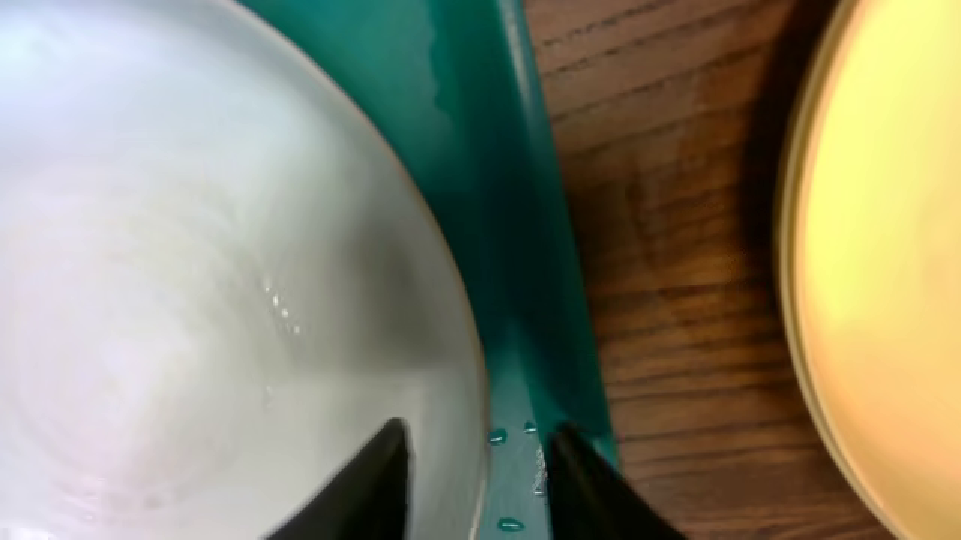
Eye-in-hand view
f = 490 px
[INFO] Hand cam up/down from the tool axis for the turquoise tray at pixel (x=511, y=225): up
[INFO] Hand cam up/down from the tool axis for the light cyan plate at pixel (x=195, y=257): up
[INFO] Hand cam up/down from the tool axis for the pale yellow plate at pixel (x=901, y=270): up
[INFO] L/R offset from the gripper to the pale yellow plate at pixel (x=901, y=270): right 0.088 metres
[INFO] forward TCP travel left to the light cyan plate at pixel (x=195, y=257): 0.028 metres
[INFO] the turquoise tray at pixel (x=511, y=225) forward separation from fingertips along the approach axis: 0.030 metres
